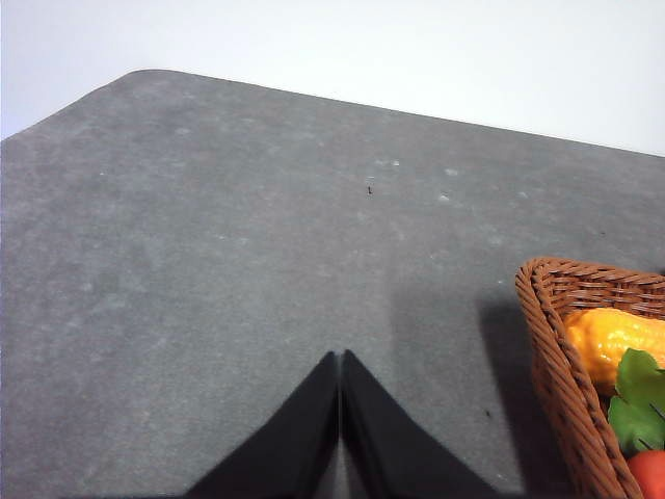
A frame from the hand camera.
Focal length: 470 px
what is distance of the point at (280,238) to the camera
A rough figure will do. 39 centimeters
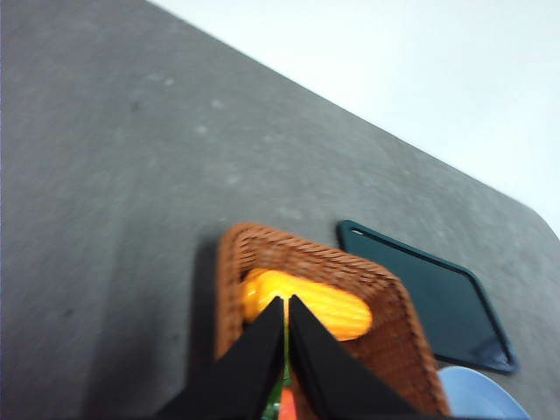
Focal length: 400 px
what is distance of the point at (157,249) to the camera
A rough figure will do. 34 centimeters
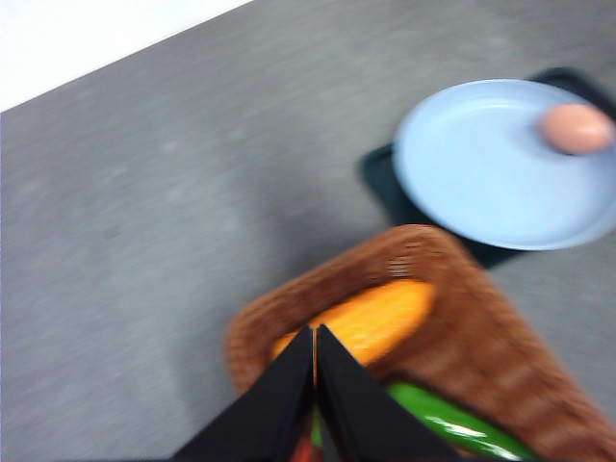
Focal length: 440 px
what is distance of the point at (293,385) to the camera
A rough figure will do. 9 centimeters
